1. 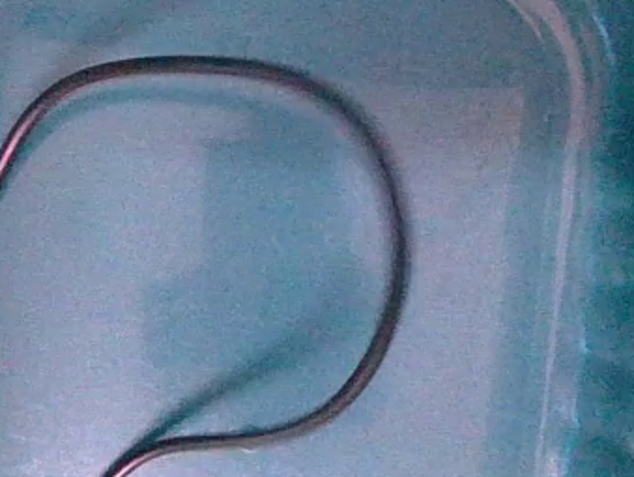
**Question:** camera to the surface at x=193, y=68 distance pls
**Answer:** 14.4 cm.

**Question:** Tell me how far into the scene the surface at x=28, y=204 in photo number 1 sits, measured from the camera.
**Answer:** 14.5 cm.

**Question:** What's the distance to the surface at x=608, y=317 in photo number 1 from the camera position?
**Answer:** 14.8 cm.

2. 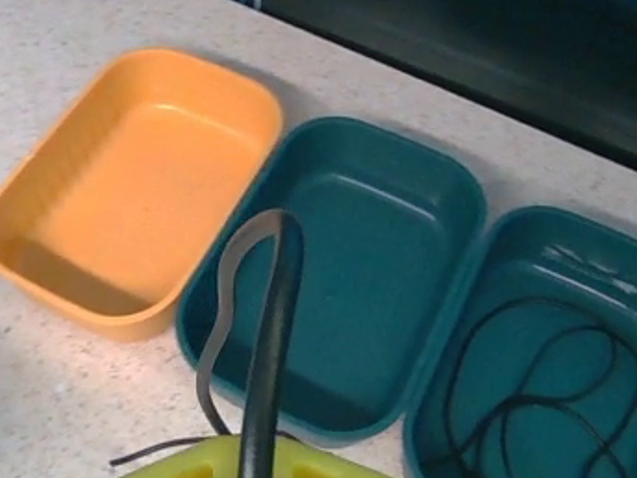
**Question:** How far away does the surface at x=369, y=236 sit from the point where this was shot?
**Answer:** 60.0 cm.

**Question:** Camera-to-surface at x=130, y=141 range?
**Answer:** 62.6 cm.

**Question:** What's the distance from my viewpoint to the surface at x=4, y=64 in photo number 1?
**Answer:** 14.1 cm.

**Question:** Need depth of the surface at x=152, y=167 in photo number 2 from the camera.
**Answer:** 61.5 cm.

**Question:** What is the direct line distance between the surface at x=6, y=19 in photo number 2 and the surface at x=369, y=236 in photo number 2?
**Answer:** 42.9 cm.

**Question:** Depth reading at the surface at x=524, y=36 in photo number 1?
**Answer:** 14.6 cm.

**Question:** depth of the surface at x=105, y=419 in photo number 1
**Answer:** 15.1 cm.

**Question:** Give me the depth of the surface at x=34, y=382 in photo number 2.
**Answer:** 51.2 cm.

